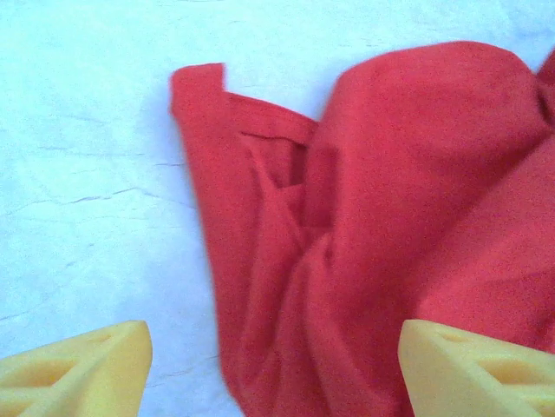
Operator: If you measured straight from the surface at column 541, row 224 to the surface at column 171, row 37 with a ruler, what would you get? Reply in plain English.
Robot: Roughly 7.8 inches.
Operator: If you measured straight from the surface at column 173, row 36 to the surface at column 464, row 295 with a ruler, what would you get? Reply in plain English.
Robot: Roughly 7.5 inches.
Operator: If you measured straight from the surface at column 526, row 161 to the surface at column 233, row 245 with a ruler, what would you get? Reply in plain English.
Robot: Roughly 5.5 inches.
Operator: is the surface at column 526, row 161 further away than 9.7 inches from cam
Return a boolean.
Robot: false
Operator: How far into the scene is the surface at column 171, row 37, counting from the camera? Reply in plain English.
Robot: Around 7.3 inches.
